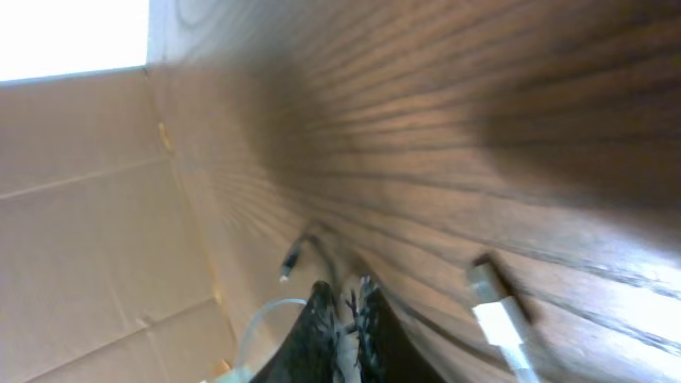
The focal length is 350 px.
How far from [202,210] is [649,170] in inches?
27.46

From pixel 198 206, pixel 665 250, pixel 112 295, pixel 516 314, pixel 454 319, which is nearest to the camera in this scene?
pixel 665 250

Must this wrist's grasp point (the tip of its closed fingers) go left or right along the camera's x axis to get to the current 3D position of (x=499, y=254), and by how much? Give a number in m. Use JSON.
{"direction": "right", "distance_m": 0.053}

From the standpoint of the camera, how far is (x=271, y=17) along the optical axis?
19.4 cm

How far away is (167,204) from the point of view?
0.853 meters

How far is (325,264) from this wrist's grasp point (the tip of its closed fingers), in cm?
14.4

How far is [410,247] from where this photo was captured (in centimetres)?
15.1

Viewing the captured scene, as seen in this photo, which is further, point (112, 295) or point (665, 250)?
point (112, 295)

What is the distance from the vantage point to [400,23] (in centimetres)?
11.7

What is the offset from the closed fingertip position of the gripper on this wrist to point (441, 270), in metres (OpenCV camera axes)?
(0.042, -0.003, 0.043)

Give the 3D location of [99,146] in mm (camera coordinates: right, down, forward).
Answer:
(-540, -99, 777)

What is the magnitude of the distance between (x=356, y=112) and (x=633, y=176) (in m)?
0.102

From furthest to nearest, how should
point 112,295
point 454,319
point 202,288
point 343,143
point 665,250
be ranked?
point 202,288 → point 112,295 → point 343,143 → point 454,319 → point 665,250

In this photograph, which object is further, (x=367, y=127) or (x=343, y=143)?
(x=343, y=143)

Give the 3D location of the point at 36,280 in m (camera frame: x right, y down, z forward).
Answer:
(-0.636, 0.191, 0.724)

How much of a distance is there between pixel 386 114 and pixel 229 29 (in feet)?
0.589

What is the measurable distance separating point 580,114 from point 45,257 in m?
0.956

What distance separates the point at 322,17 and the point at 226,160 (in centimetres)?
26.9

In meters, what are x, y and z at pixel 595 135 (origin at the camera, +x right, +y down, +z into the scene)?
(0.059, -0.013, 0.079)

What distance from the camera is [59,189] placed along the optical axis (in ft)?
2.430

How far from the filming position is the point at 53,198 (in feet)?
2.417

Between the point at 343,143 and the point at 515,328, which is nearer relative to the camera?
the point at 515,328

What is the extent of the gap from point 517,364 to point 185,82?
46.9cm

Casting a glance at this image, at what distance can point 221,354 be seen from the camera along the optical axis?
932mm

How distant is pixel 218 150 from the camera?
0.409 m

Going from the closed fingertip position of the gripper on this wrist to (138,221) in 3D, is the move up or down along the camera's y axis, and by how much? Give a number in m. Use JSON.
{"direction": "down", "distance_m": 0.041}

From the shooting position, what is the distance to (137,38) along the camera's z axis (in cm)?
66.0
